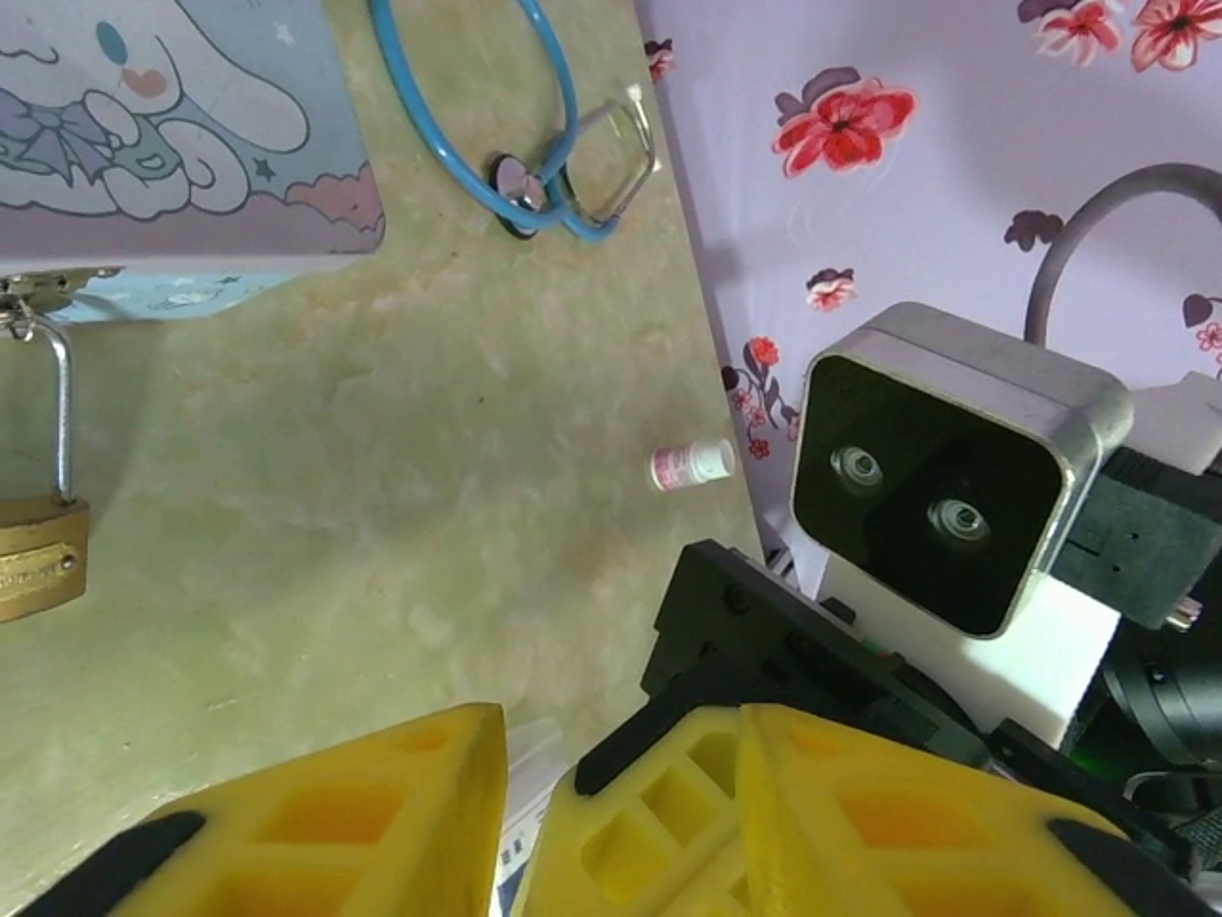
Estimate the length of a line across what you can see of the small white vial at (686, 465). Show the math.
Actual span ≈ 6.0 cm
Edges: (648, 474), (735, 455)
Span in the image = √((735 − 648)² + (474 − 455)²) = 89 px
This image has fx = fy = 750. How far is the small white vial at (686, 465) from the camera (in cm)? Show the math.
Distance = focal length × actual span / span in the image = 750 × 6.0 / 89 = 50.6 cm
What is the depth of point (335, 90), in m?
0.207
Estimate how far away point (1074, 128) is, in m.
0.576
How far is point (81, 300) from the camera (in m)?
0.179
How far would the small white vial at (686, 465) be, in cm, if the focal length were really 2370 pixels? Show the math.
Distance = focal length × actual span / span in the image = 2370 × 6.0 / 89 = 159.8 cm
